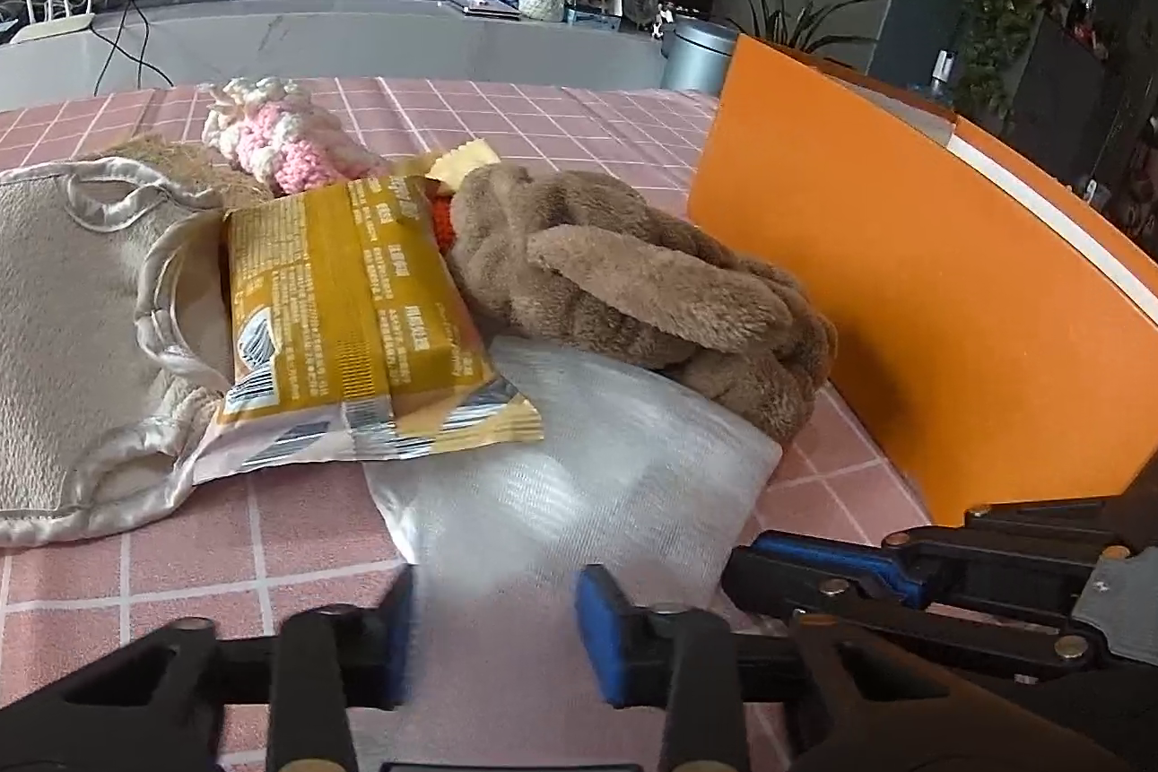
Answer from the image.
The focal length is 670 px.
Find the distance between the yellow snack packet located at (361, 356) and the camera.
It's about 0.167 meters away.
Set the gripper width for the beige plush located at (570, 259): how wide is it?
Close to 0.044 meters.
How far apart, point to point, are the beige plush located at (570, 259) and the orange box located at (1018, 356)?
0.158 meters or so.
